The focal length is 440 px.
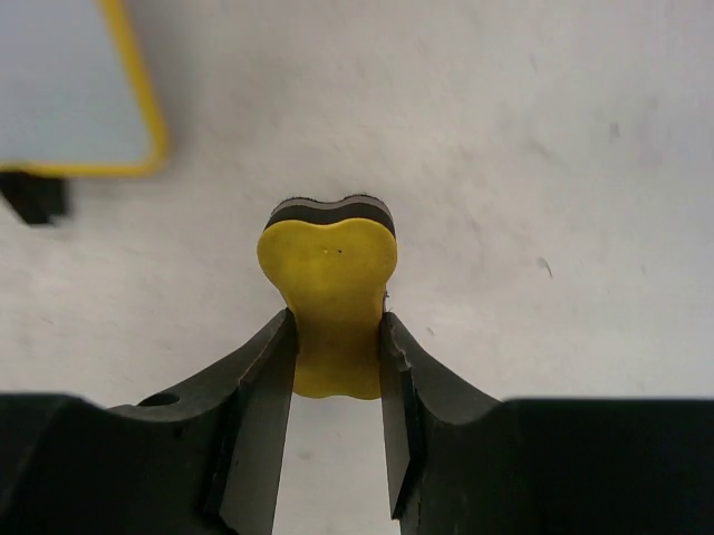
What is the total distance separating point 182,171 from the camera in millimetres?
213

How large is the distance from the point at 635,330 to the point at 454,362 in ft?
0.326

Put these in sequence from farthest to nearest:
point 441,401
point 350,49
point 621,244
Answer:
point 621,244, point 350,49, point 441,401

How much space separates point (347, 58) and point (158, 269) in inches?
5.49

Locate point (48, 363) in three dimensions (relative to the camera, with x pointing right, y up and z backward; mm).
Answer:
(-166, -48, -232)

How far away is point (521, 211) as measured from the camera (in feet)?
0.720

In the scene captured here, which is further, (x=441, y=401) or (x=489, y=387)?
(x=489, y=387)

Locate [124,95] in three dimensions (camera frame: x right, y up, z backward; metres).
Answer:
(-0.089, 0.069, -0.166)

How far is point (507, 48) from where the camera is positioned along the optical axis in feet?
0.668

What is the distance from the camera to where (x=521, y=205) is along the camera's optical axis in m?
0.219

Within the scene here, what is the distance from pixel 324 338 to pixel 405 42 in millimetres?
146

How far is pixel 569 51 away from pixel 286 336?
0.624 feet

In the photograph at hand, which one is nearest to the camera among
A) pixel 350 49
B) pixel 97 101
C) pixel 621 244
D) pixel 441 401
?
pixel 441 401

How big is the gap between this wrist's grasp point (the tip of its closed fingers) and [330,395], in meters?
0.027

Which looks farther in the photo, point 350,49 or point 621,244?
point 621,244

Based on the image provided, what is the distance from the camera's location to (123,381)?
23.5cm

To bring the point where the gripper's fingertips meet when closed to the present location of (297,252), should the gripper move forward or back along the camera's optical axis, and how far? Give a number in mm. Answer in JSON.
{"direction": "back", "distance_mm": 24}

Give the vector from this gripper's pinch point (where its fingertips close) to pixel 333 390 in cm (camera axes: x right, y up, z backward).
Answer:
(-0.2, -2.4, -0.4)

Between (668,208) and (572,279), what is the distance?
0.059 m

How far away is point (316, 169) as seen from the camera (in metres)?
0.214

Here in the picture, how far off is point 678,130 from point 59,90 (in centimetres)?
27.5

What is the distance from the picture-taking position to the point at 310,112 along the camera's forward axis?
20.8 cm

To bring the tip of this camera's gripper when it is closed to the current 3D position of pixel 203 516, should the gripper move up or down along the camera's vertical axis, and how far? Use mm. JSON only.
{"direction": "down", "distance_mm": 20}

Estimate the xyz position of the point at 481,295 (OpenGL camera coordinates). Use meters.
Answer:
(0.065, -0.011, -0.228)

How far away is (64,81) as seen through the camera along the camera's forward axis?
0.160m

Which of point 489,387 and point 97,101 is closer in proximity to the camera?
point 97,101

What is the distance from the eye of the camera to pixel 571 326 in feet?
0.763
